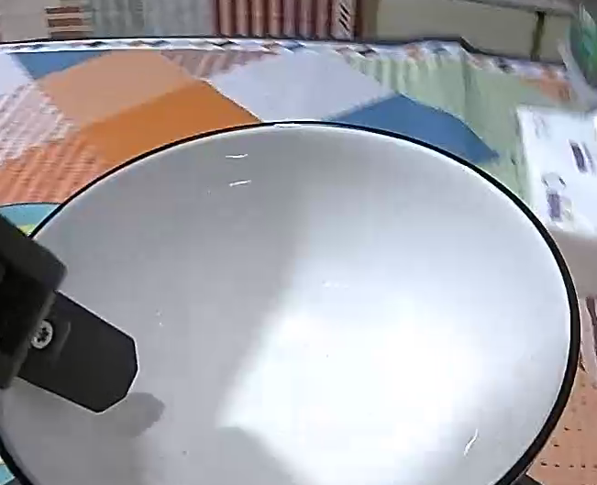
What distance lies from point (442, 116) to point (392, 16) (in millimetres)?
871

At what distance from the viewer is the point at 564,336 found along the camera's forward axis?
0.374ft

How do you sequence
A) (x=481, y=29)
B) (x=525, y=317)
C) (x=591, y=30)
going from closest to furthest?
(x=525, y=317)
(x=591, y=30)
(x=481, y=29)

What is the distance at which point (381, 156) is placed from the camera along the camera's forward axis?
0.517ft

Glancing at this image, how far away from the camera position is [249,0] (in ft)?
4.398

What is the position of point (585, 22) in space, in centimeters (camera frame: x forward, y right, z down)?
(49.0, 22.6, -17.6)

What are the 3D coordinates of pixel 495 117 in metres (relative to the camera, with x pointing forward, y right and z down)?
(0.543, 0.161, -0.103)

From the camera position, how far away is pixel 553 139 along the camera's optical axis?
42.0 cm

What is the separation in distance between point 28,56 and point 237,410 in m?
0.616

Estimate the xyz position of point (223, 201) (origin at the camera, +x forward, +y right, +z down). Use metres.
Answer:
(0.166, -0.018, -0.010)

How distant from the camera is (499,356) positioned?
132mm

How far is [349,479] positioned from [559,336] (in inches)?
2.03

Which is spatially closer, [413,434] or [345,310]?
[413,434]

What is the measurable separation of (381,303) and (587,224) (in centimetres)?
24.4

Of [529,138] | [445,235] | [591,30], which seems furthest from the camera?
[591,30]

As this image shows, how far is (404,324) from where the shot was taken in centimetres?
15.3

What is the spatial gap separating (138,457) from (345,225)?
0.233 ft

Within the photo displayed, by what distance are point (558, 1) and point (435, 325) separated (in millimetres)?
1317

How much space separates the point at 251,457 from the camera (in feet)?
0.463

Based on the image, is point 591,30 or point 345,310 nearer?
point 345,310

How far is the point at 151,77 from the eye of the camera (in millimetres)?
603

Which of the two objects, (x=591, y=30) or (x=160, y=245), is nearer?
(x=160, y=245)

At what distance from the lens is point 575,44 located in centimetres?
51.1
